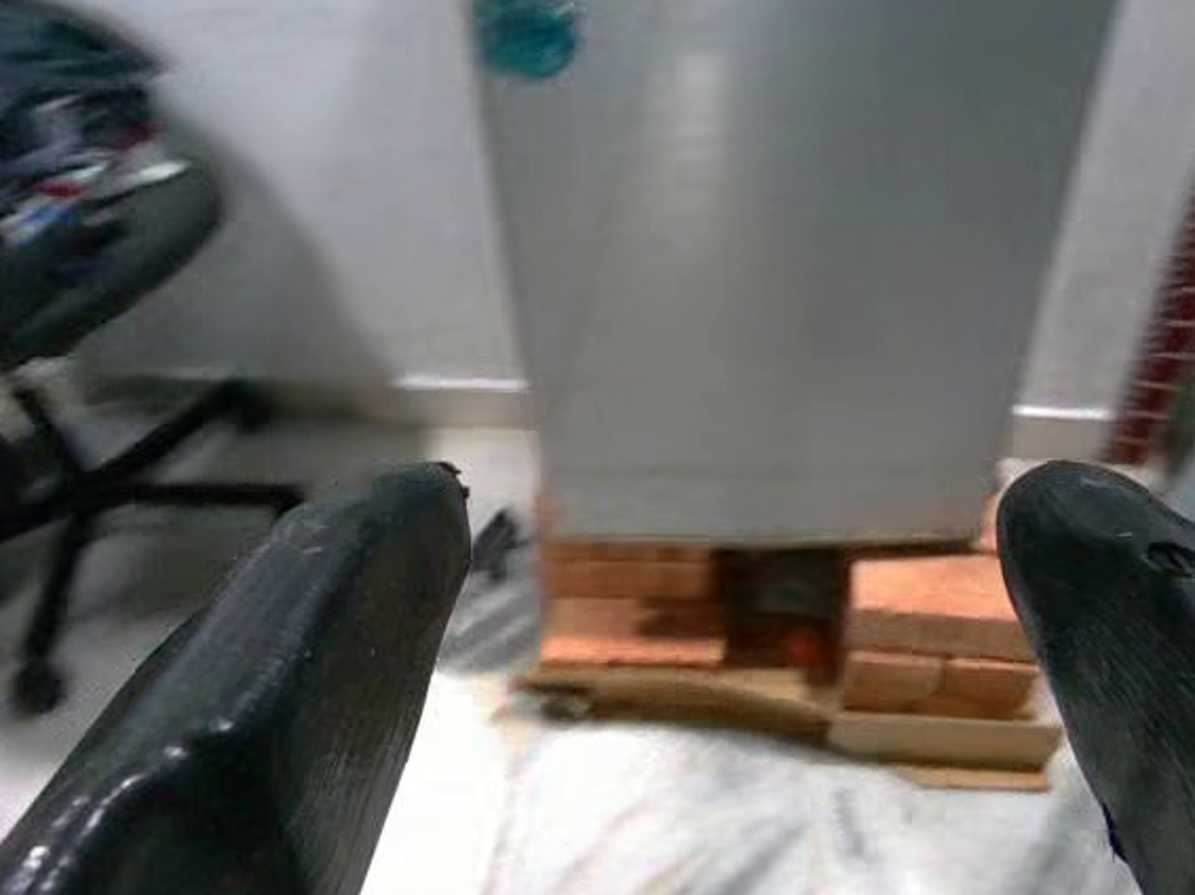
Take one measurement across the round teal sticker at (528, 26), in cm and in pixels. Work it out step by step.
Physical size ≈ 7.4 cm
Opposite edges: (473, 26), (579, 26)
Apparent size = 579 − 473 = 106 px
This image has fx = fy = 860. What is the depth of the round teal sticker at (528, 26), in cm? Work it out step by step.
Distance = focal length × physical size ÷ apparent size = 860 × 7.4 ÷ 106 = 60.0 cm
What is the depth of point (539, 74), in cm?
61.2
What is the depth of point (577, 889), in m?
0.83
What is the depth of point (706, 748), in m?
0.93
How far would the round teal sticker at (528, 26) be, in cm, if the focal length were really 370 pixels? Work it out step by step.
Distance = focal length × physical size ÷ apparent size = 370 × 7.4 ÷ 106 = 25.8 cm
